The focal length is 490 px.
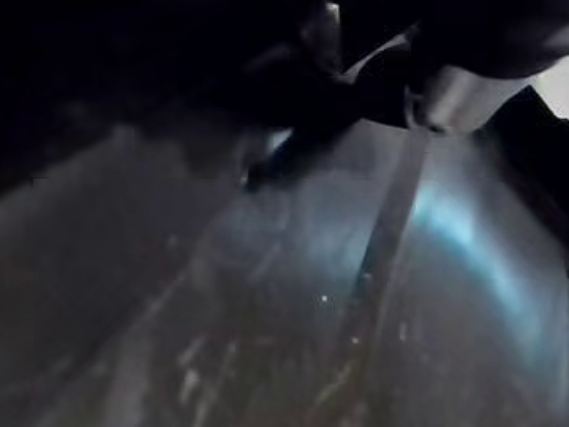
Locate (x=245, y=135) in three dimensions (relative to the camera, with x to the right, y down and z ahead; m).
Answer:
(-0.008, -0.016, 0.097)

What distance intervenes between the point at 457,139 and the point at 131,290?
123 millimetres

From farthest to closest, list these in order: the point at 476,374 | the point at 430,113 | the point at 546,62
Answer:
the point at 476,374 > the point at 430,113 > the point at 546,62

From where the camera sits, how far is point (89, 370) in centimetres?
6.3

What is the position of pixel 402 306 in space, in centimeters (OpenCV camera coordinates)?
(2.7, 2.1, 11.8)

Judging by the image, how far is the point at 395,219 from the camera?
127 mm

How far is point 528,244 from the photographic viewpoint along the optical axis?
185 mm

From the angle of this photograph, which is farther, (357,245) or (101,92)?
(357,245)

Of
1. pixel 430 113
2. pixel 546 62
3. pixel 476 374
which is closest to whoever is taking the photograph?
pixel 546 62

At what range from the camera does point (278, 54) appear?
0.11 meters

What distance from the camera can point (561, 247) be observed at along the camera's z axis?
0.668 feet

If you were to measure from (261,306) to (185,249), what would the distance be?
0.056 ft

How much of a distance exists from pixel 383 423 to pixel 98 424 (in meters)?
0.05

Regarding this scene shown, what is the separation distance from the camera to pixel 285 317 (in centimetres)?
8.9

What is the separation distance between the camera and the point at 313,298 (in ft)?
0.32

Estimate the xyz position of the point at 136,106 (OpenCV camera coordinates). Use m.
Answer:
(-0.025, -0.018, 0.079)

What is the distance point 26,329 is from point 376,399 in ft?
0.21

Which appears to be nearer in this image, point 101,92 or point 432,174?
point 101,92

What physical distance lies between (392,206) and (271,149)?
4.1 centimetres

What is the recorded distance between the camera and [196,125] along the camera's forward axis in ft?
0.29

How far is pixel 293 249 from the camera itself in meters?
0.10

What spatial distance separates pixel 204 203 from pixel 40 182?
0.091 feet
